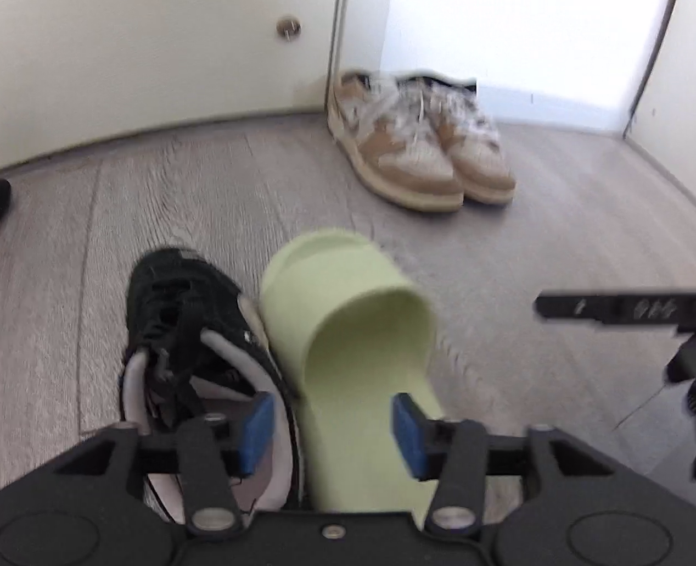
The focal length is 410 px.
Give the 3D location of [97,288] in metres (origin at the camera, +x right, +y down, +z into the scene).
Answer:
(-0.221, 0.003, 0.313)

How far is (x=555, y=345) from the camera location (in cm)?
33.8

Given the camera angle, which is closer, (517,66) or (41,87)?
(41,87)

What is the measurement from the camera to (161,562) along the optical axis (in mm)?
44

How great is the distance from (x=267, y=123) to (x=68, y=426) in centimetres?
45.6

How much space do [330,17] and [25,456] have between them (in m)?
0.570

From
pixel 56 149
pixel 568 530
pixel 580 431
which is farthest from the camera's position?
pixel 56 149

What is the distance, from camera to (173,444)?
8.4 cm

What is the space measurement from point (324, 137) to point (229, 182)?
16.8 cm

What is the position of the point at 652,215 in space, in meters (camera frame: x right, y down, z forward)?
(0.550, -0.127, 0.580)

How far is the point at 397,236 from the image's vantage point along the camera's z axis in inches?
16.19

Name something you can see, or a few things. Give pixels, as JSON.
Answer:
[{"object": "light green slide", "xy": [350, 325]}, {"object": "black sneaker", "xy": [179, 314]}]

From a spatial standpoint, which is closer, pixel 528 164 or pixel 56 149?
pixel 56 149

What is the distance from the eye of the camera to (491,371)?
1.016 feet

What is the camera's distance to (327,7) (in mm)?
442

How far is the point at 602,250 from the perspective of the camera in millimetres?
463

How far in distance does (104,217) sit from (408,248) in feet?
1.051

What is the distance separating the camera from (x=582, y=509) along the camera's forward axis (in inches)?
2.14
